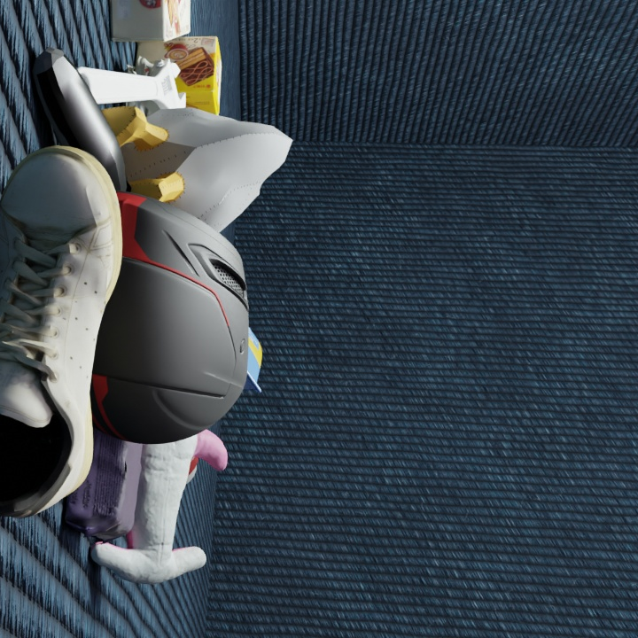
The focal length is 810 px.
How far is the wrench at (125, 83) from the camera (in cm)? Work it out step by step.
Opposite edges: (78, 67), (178, 74)
True size across the line of sight ≈ 10.4 cm
Size in pixels = √((178 − 78)² + (74 − 67)²) = 100 px
Distance from the camera = focal length × true size ÷ size in pixels = 810 × 10.4 ÷ 100 = 84.2 cm
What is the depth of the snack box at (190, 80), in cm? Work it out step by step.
Opposite edges: (136, 59), (221, 59)
True size across the line of sight ≈ 10.8 cm
Size in pixels = 221 − 136 = 85 px
Distance from the camera = focal length × true size ÷ size in pixels = 810 × 10.8 ÷ 85 = 102.9 cm
